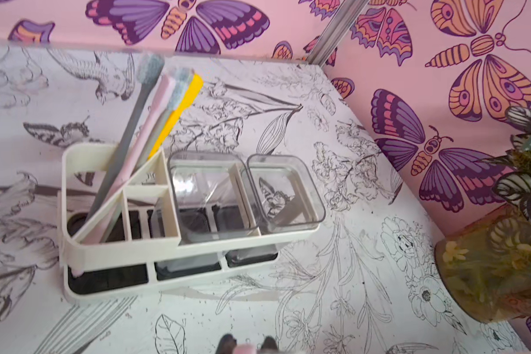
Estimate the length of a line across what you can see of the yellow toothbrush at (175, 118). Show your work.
True span ≈ 6.5 cm
Opposite edges: (155, 154), (200, 77)
Span in the image = √((200 − 155)² + (154 − 77)²) = 89 px
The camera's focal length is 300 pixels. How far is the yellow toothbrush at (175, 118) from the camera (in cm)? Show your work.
Depth = focal length × true span / span in the image = 300 × 6.5 / 89 = 21.9 cm
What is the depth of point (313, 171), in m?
0.51
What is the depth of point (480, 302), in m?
0.47
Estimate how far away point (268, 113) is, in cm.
53.6
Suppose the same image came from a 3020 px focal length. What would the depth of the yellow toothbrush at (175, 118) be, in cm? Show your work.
Depth = focal length × true span / span in the image = 3020 × 6.5 / 89 = 220.6 cm
